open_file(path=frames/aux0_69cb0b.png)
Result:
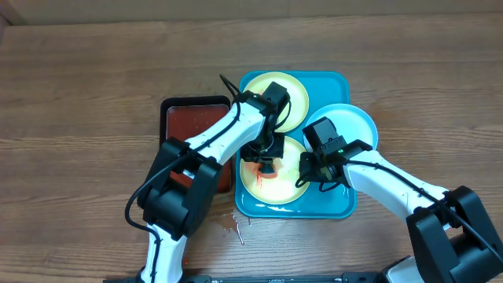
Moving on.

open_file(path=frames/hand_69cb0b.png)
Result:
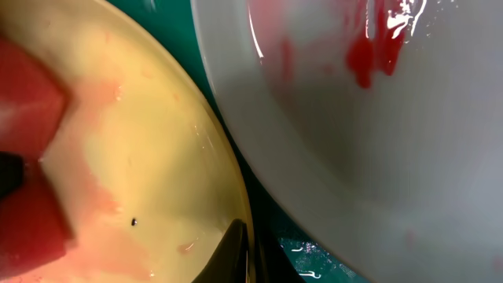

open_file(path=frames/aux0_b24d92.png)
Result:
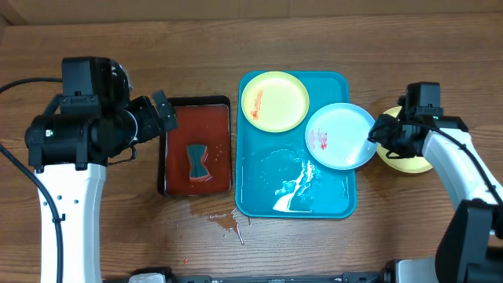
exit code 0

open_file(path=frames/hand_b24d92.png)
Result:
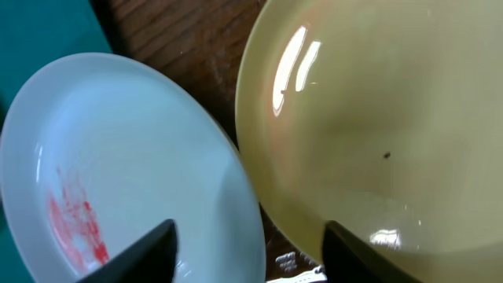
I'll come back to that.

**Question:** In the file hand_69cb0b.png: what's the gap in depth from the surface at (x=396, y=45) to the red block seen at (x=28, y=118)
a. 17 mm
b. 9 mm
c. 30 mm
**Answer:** c

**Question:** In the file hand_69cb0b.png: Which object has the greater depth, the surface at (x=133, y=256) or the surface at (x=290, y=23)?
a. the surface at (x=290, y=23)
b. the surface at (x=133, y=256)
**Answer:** b

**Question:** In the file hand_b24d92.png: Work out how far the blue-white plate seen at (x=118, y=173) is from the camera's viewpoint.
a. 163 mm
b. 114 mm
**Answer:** a

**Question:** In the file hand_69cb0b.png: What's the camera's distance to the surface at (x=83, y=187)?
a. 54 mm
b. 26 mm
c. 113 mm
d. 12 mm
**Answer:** c

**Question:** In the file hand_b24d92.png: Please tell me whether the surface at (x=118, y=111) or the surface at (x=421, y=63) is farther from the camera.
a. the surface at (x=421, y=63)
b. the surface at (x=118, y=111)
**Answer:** b

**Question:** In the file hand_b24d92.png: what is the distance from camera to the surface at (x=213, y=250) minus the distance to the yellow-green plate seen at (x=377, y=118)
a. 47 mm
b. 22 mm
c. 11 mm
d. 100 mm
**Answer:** b

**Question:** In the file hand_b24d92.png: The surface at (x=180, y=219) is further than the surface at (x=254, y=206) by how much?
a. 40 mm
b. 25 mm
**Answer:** b

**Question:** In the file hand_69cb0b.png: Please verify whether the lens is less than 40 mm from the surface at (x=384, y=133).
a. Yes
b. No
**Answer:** b

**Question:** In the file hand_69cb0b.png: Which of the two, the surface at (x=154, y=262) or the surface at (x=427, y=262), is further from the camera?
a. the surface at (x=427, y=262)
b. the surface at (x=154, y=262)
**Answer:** b

